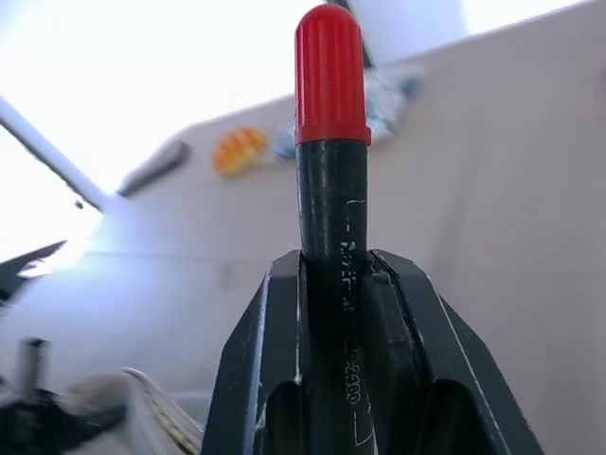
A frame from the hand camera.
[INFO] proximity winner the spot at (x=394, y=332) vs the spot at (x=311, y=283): spot at (x=394, y=332)
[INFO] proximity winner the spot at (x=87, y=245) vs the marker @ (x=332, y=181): marker @ (x=332, y=181)
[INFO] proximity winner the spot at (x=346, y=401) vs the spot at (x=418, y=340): spot at (x=418, y=340)
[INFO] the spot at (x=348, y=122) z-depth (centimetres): 8.2
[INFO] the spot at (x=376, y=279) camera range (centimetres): 7.8
